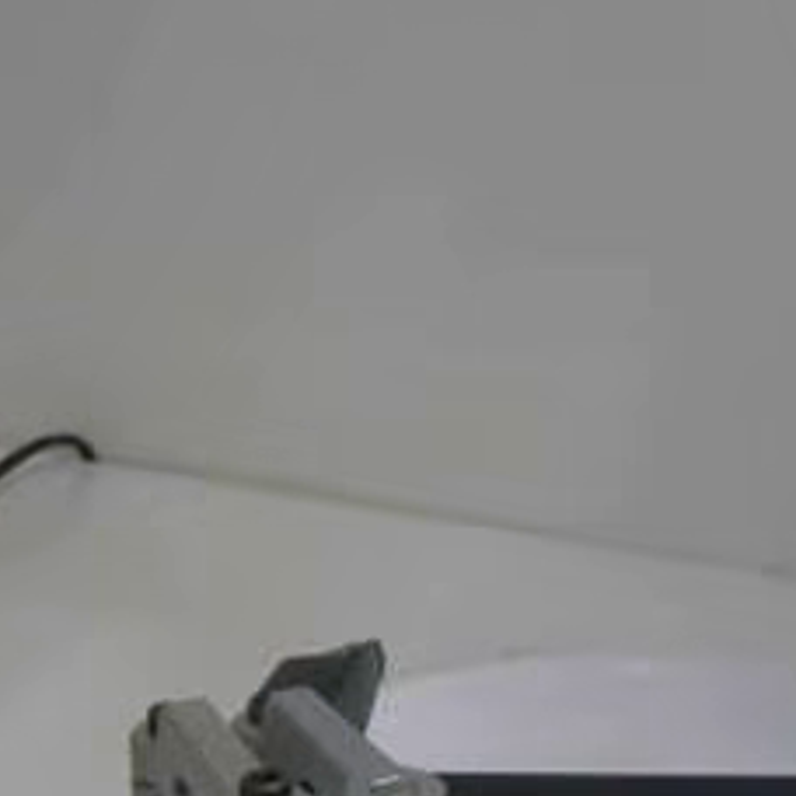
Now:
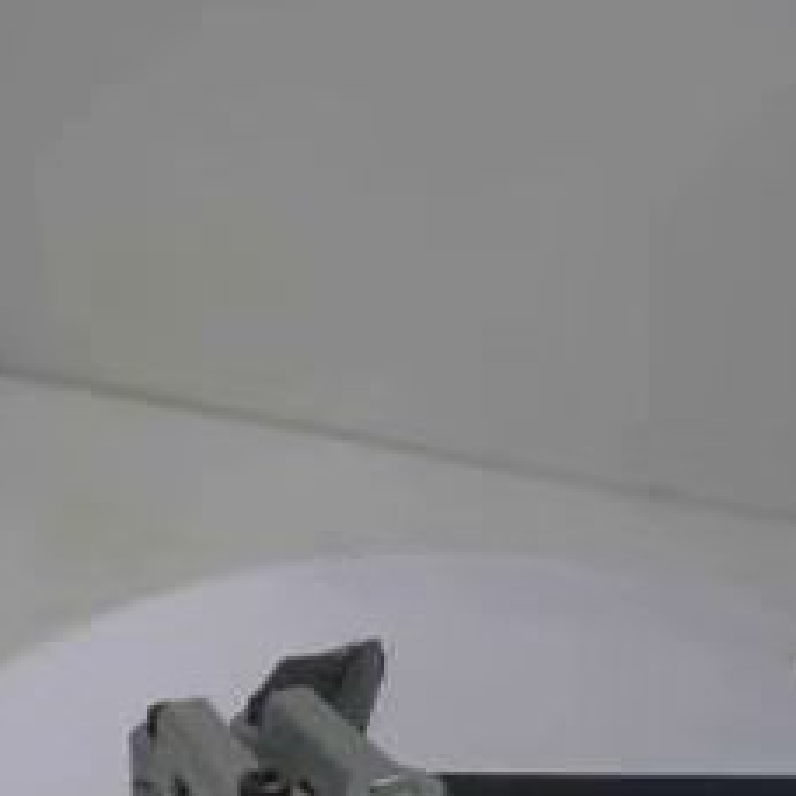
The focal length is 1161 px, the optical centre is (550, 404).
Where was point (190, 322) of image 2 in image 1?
[303, 410]
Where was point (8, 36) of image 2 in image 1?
[121, 142]
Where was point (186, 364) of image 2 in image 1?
[300, 451]
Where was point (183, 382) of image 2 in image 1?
[297, 468]
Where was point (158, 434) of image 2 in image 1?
[279, 523]
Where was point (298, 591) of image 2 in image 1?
[446, 695]
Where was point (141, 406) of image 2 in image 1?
[258, 494]
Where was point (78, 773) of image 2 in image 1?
out of view
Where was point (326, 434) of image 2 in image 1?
[441, 515]
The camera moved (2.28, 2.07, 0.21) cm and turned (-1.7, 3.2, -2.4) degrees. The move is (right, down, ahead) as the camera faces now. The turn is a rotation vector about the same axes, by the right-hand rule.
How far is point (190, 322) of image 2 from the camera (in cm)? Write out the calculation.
Match in image 1: (303, 410)
Lens distortion: small
With the camera's turn undone = (303, 410) rotated by (1.7, -3.2, 2.4) degrees = (235, 364)
Shift in x = 235 - 190 = 45 px
Pixels from centre = 235 - 550 = -315 px
Depth = (focal length · move right - pixels from centre · move ahead) / shift = (1161 · 2.28 - (-315) · 0.21) / 45 = (2647.08 - (-66.15)) / 45 = 2713.23 / 45 = 60.3 cm
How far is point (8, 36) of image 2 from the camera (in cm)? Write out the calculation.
Match in image 1: (121, 142)
Lens distortion: small
With the camera's turn undone = (121, 142) rotated by (1.7, -3.2, 2.4) degrees = (55, 79)
Shift in x = 55 - 8 = 47 px
Pixels from centre = 55 - 550 = -495 px
Depth = (focal length · move right - pixels from centre · move ahead) / shift = (1161 · 2.28 - (-495) · 0.21) / 47 = (2647.08 - (-103.95)) / 47 = 2751.03 / 47 = 58.5 cm
